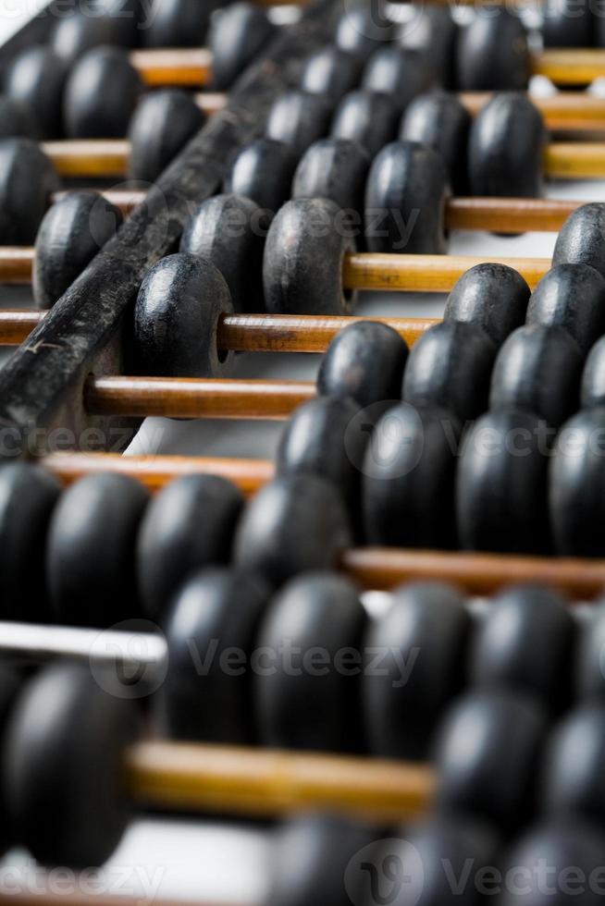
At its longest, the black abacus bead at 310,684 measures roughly 21 millimetres.
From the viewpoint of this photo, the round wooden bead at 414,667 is 261 millimetres away.
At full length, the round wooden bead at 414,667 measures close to 21 millimetres.
